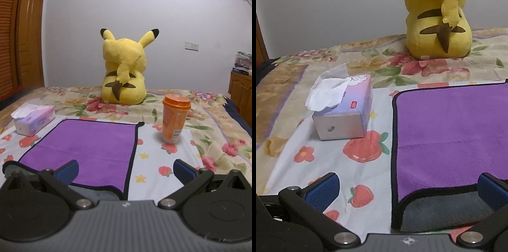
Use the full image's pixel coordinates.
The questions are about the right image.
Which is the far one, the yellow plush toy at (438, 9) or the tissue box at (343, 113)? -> the yellow plush toy
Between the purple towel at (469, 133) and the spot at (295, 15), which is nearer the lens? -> the purple towel at (469, 133)
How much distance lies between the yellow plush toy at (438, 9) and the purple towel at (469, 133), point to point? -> ~0.469 m
